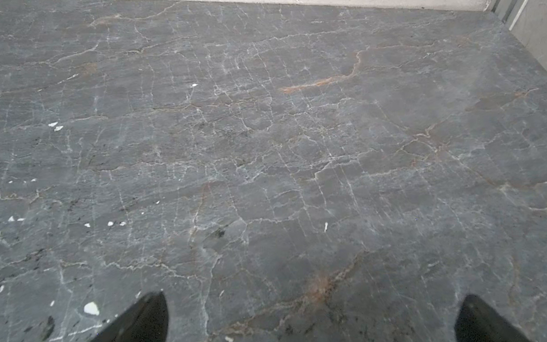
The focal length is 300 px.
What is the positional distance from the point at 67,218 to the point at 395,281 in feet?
0.68

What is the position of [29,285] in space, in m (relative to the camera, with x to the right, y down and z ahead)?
(-0.132, 0.057, 0.193)

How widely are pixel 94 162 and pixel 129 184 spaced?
0.116ft

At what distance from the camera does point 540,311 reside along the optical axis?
163mm

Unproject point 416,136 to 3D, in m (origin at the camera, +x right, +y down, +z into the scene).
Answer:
(0.121, -0.027, 0.240)

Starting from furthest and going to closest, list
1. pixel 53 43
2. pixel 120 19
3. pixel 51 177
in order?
pixel 120 19 → pixel 53 43 → pixel 51 177

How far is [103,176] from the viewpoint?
0.23 m

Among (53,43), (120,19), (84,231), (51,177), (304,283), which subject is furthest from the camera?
(120,19)

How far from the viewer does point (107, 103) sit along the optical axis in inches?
10.88

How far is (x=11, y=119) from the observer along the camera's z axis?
0.881ft

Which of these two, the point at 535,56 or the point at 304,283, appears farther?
the point at 535,56

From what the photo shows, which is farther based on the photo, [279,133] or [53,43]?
[53,43]

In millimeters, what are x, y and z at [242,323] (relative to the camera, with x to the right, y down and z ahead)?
(-15, 75, 173)

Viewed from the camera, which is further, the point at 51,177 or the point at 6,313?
the point at 51,177

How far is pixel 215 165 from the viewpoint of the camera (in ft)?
0.77

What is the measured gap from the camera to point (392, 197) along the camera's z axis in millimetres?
209

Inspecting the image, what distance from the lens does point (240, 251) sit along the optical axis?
0.641ft

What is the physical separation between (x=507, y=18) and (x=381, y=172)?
0.36 metres

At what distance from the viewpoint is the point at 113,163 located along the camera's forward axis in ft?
0.78

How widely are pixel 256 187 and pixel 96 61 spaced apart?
21.7 cm

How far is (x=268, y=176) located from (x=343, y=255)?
74 mm

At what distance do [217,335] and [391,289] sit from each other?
3.85 inches

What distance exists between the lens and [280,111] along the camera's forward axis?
26.3 centimetres
